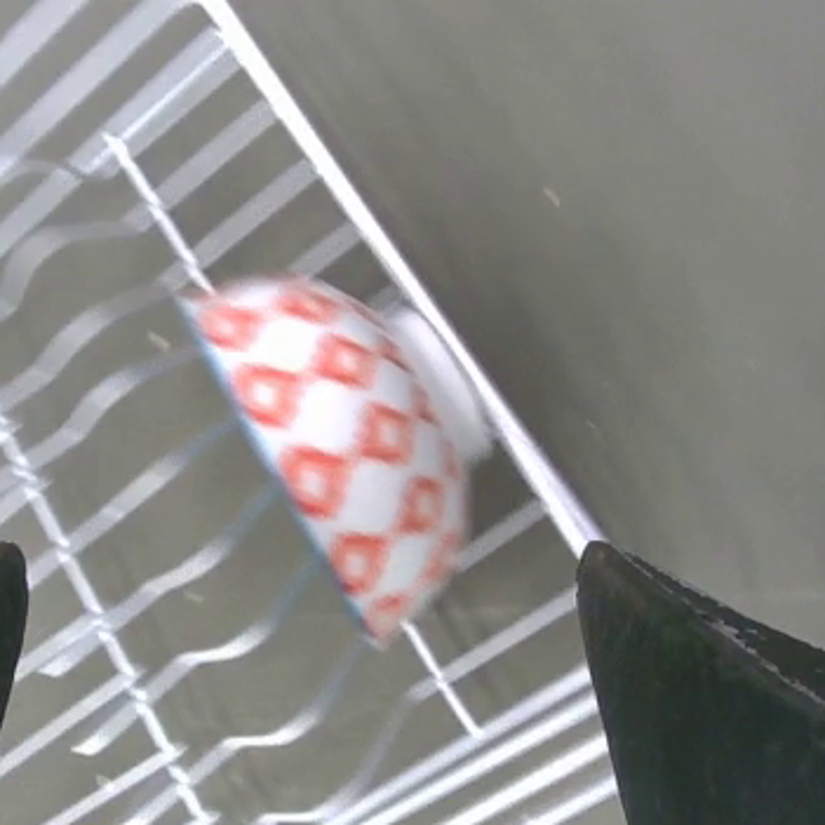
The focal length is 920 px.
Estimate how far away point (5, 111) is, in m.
0.434
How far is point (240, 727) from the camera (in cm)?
35.8
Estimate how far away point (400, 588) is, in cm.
23.6
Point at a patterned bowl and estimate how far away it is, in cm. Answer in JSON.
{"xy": [358, 410], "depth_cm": 22.5}
